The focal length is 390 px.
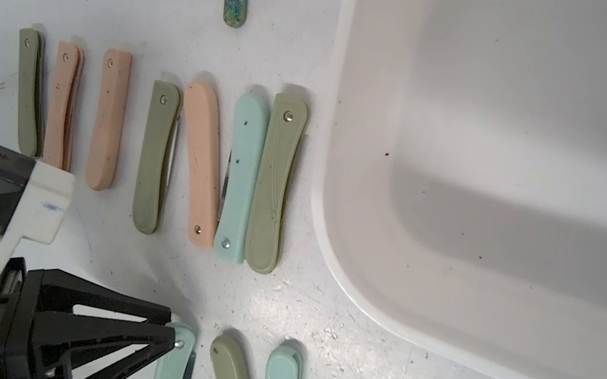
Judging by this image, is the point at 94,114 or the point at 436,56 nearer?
the point at 436,56

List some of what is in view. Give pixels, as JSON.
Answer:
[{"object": "box", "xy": [359, 165]}]

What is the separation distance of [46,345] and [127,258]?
10.0 centimetres

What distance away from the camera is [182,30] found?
262 mm

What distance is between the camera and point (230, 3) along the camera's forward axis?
238mm

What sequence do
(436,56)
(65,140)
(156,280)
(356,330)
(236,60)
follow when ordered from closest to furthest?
(436,56), (356,330), (236,60), (156,280), (65,140)

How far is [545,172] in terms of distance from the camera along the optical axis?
176 mm

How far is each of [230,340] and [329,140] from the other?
0.526ft

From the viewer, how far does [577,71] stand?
0.554 ft

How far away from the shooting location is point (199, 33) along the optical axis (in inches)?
10.08

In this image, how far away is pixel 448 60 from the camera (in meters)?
0.19

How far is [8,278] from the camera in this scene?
227 mm

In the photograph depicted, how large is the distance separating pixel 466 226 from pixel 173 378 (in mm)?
223

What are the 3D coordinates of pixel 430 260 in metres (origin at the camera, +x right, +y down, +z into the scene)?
(0.064, 0.034, 0.197)

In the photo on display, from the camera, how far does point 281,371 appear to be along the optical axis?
9.09 inches

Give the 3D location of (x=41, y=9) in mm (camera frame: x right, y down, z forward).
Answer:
(-219, -140, 325)

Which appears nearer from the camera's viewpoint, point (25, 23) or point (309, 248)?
point (309, 248)

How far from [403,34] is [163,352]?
22.5cm
